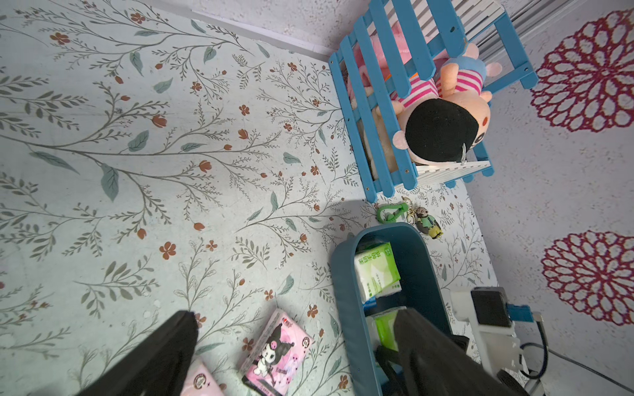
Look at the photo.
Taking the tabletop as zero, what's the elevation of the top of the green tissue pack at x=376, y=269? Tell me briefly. It reaches 64 mm.
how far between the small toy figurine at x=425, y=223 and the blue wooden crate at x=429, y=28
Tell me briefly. Approximately 325 mm.
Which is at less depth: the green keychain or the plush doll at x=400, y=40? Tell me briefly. That would be the plush doll.
